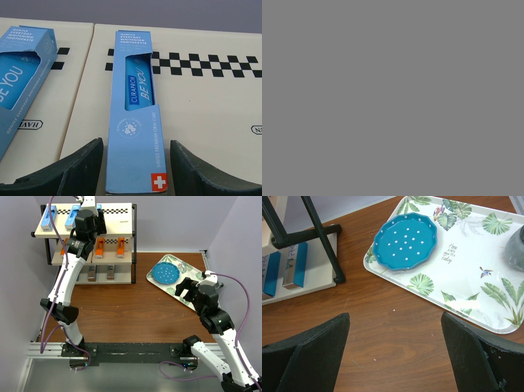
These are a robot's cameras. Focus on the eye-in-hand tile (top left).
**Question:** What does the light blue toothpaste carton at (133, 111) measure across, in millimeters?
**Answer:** Somewhere near 36 mm.

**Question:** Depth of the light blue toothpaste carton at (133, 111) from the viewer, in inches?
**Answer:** The camera is 5.4 in from the light blue toothpaste carton at (133, 111).

